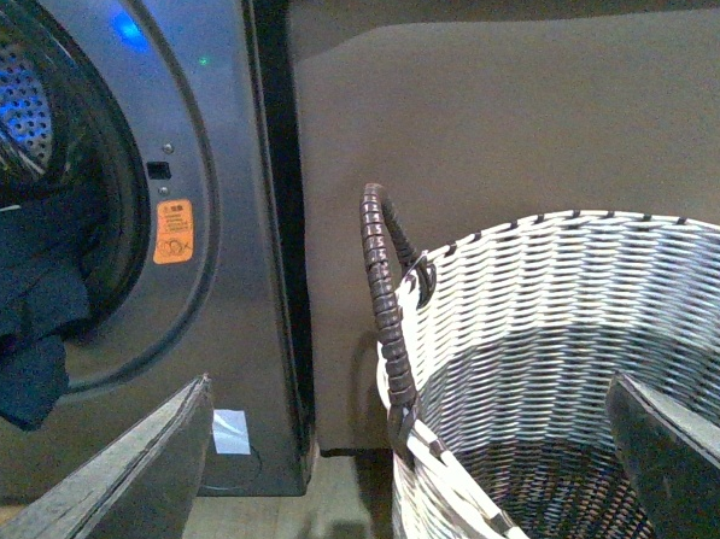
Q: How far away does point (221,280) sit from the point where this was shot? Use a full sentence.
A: The picture puts point (221,280) at a depth of 0.452 metres.
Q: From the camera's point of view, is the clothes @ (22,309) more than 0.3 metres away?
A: Yes.
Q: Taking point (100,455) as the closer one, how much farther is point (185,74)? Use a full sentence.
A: Measured from the camera, point (185,74) sits behind point (100,455) by 0.286 metres.
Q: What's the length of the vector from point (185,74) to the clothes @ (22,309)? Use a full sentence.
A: The Euclidean distance from point (185,74) to the clothes @ (22,309) measures 0.264 metres.
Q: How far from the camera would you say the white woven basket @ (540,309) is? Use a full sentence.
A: From the lens, the white woven basket @ (540,309) is about 0.457 metres away.
